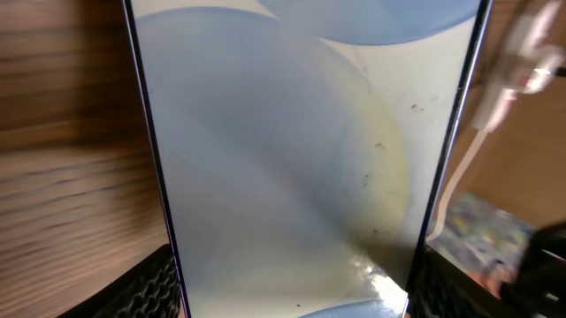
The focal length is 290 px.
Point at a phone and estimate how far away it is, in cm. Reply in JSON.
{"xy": [303, 92], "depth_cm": 6.9}
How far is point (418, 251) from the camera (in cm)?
8.7
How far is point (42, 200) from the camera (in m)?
0.096
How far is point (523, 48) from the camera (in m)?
0.370
